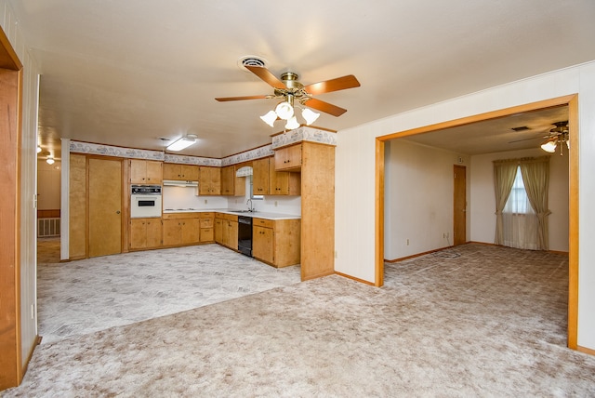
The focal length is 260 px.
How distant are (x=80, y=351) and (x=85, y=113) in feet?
9.80

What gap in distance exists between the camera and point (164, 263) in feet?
16.5

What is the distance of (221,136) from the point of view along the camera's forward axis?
4777 millimetres

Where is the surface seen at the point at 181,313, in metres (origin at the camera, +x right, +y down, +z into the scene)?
(-1.28, 1.27, 2.89)

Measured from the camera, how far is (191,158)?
6.98 metres

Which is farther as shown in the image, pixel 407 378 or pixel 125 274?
pixel 125 274

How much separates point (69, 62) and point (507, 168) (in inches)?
328

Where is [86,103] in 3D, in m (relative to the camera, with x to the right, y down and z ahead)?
(-2.54, -1.15, 3.16)

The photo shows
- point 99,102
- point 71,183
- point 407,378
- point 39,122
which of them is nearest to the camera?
point 407,378

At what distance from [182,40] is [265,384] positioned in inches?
97.2

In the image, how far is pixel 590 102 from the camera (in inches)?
85.0

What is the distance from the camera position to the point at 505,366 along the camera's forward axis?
201cm

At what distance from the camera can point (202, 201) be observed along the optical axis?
24.9 ft

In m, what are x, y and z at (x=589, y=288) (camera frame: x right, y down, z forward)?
(2.42, 0.74, 2.17)

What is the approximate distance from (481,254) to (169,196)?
770cm

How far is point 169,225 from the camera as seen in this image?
6457 millimetres

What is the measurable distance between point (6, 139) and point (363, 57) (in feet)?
8.40

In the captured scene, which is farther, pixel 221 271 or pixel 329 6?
pixel 221 271

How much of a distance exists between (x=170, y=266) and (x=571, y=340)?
5.37 m

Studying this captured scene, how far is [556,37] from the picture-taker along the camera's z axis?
1808mm

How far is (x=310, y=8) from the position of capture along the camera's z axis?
154 cm

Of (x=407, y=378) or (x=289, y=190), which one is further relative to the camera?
(x=289, y=190)

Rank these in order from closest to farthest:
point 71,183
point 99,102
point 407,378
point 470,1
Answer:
point 470,1, point 407,378, point 99,102, point 71,183
